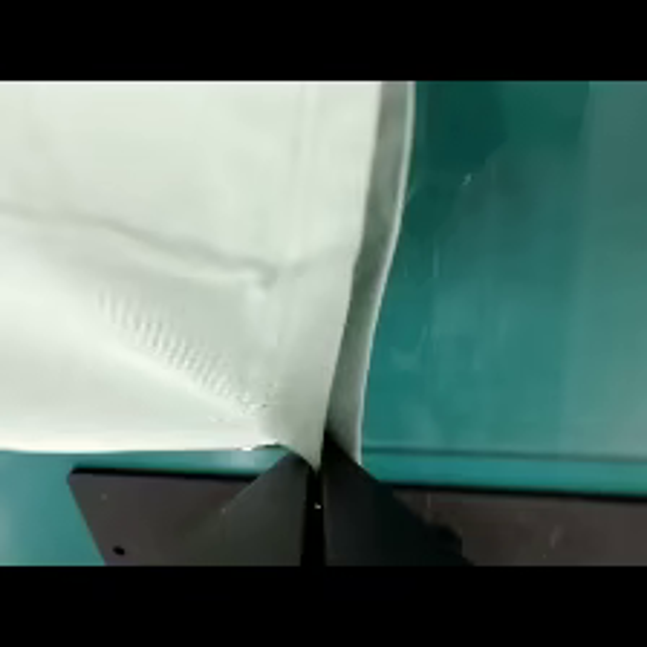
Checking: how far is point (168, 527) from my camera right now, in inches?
13.4 in.
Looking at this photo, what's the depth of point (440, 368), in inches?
Somewhere near 10.1 in.
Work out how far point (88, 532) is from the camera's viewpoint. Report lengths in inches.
14.5 in from the camera.
